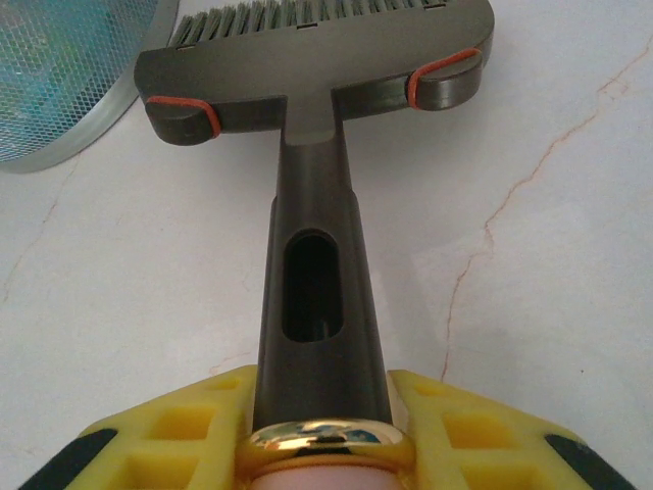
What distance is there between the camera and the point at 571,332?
0.14 metres

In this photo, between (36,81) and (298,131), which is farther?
(36,81)

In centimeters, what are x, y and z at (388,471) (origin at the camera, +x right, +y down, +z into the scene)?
(1.0, 3.6, 6.3)

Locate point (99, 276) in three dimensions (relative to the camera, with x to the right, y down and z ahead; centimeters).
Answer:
(-13.0, 1.8, 23.0)

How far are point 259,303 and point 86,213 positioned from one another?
0.454 ft

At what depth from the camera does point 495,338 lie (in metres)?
0.15

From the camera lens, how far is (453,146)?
7.03 inches

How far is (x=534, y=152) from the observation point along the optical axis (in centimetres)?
16.6

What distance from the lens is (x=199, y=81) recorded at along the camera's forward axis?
0.15 metres

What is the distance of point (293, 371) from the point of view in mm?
72

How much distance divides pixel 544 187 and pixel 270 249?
0.409 feet

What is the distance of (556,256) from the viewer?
6.03 inches

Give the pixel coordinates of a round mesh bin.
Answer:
(61,71)

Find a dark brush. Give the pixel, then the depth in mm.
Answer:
(316, 61), 144 mm

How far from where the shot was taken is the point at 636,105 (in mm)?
158

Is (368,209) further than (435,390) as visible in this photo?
Yes

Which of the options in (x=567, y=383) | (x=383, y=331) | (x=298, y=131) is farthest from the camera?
(x=383, y=331)

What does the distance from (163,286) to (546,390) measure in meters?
0.18

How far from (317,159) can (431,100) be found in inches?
2.13
